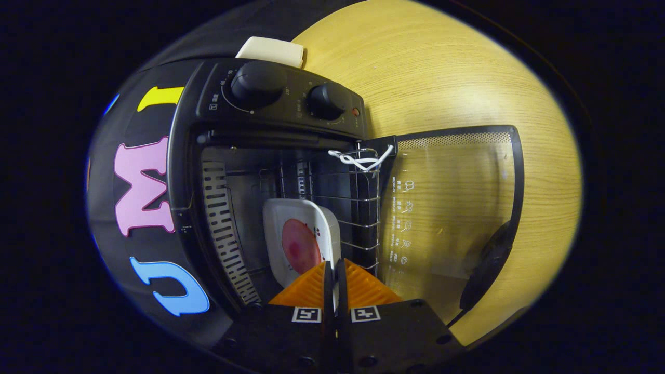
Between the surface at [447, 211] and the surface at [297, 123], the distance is 0.170 meters.
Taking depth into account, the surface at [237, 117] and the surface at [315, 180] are 0.145 meters apart.
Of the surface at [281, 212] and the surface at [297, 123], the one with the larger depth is the surface at [281, 212].
